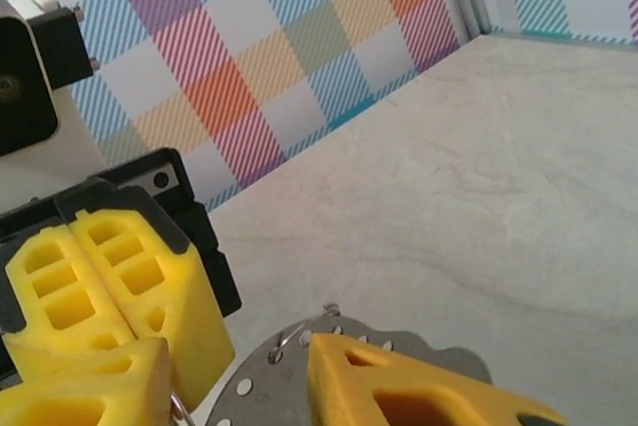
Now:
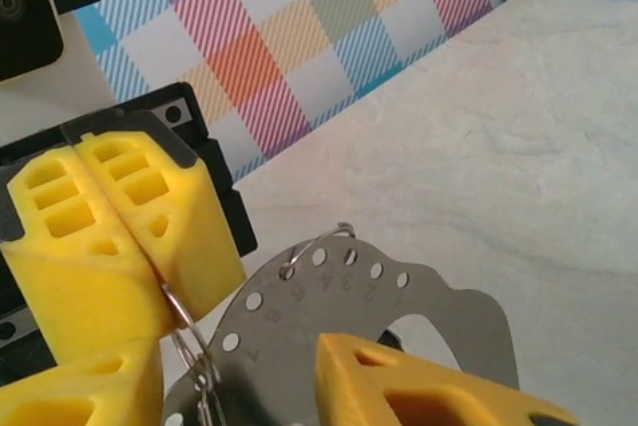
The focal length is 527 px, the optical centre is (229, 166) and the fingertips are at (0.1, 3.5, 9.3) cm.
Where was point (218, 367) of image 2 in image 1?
out of view
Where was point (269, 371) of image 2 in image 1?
out of view
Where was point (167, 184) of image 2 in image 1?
[162, 271]
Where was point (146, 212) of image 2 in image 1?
[143, 303]
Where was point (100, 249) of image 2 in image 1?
[101, 343]
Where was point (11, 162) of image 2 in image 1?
[6, 237]
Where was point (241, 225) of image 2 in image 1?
[224, 284]
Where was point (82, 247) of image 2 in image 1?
[83, 340]
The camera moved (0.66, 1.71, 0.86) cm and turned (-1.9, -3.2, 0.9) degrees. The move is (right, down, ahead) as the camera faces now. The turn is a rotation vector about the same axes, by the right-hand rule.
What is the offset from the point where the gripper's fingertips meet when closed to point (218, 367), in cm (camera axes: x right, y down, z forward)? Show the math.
In image 1: out of view, so can't triangulate
Depth by eye: about 10.1 cm
Right of the camera = (x - centre x) * depth / focal length = (218 - 229) * 10.1 / 527 = -0.2 cm
Down from the camera = (y - centre y) * depth / focal length = (367 - 166) * 10.1 / 527 = 3.9 cm
From the fingertips = (right, down, depth) - fingertips = (-0.2, 3.9, 10.1) - (0.1, 3.5, 9.3) = (-0.3, 0.4, 0.8) cm
Between the fingers? maybe
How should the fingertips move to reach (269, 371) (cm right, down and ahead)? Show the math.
In image 1: out of view, so can't triangulate
Depth by eye: about 10.5 cm
Right of the camera = (x - centre x) * depth / focal length = (269 - 229) * 10.5 / 527 = 0.8 cm
Down from the camera = (y - centre y) * depth / focal length = (371 - 166) * 10.5 / 527 = 4.1 cm
From the fingertips = (right, down, depth) - fingertips = (0.8, 4.1, 10.5) - (0.1, 3.5, 9.3) = (0.7, 0.6, 1.2) cm
Between the fingers? maybe
